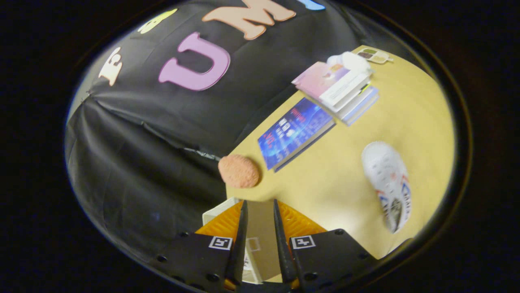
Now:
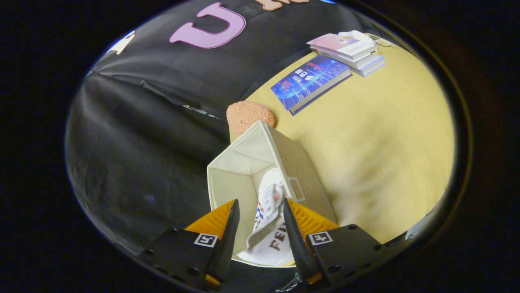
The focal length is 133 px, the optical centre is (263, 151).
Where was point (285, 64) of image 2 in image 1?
[276, 103]
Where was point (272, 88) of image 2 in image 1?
[258, 140]
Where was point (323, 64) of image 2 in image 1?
[306, 112]
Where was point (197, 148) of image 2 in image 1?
[200, 191]
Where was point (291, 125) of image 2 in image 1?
[273, 181]
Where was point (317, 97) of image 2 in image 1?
[295, 155]
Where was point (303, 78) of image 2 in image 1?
[285, 132]
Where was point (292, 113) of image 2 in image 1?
[274, 170]
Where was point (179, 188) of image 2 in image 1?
[184, 223]
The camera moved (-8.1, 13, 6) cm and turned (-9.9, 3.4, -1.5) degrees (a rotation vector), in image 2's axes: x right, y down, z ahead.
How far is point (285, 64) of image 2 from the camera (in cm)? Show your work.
Match in image 1: (276, 103)
Lens distortion: too large to triangulate
Depth by eye ≈ 55.9 cm
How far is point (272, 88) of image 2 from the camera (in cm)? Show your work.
Match in image 1: (258, 140)
Lens distortion: too large to triangulate
Depth by eye ≈ 45.1 cm
